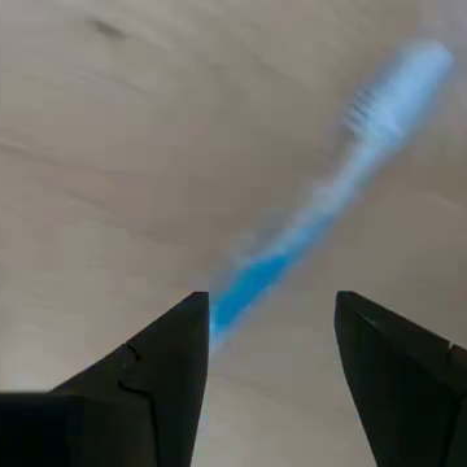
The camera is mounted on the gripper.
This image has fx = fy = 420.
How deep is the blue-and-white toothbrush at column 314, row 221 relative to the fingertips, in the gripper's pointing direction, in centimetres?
4.2 centimetres.

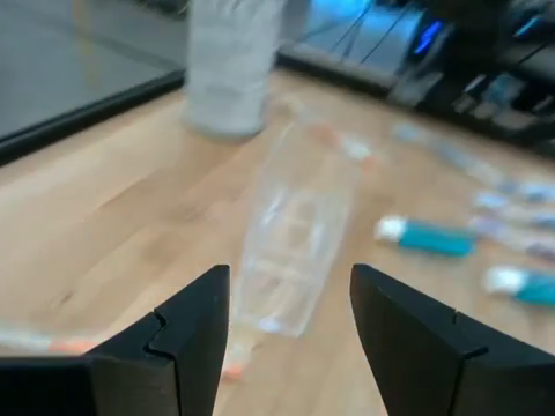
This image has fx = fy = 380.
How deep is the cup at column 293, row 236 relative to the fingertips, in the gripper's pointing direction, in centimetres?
22.6 centimetres.

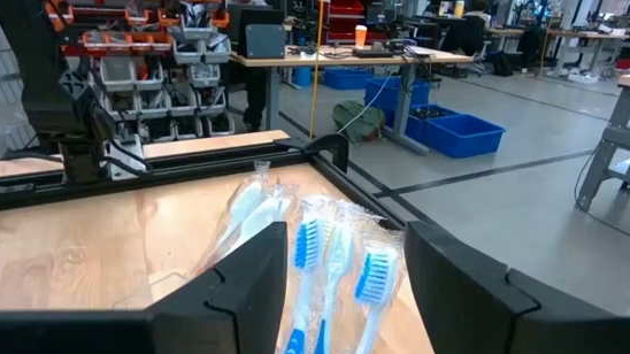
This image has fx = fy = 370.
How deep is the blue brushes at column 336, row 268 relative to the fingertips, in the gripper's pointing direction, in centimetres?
7.1 centimetres.

